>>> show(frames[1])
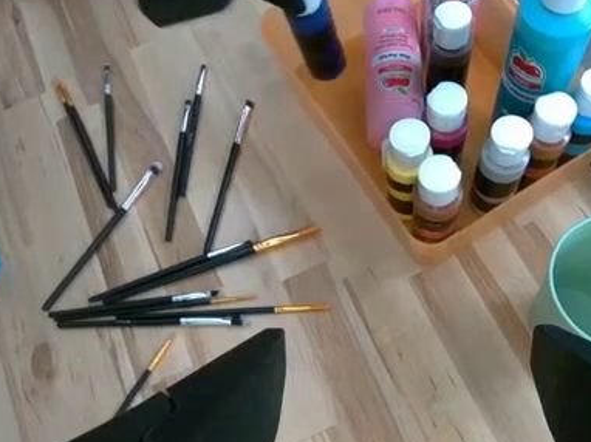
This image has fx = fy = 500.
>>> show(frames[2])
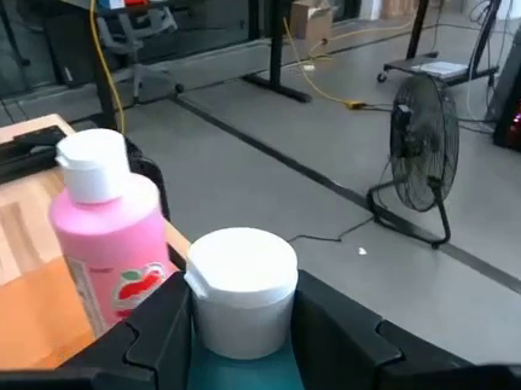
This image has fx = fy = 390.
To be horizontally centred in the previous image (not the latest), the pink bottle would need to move left.
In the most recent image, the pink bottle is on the left.
